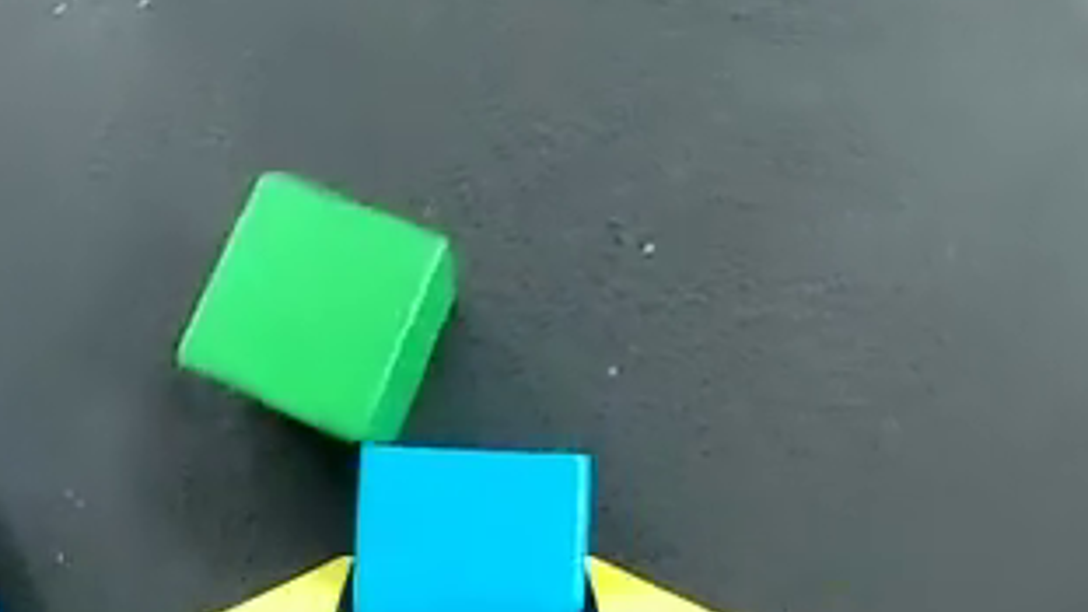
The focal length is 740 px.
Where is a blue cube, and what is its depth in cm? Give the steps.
Pixel: (467, 561)
Edge pixels: (355, 559), (586, 569)
Size in the image = sqrt((586 - 355)^2 + (569 - 559)^2) = 231 px
Real size: about 3.0 cm
Distance = focal length * real size / size in the image = 740 * 3.0 / 231 = 9.6 cm
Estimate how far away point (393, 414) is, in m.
0.11
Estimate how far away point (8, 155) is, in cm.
14.3
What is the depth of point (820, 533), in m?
0.12
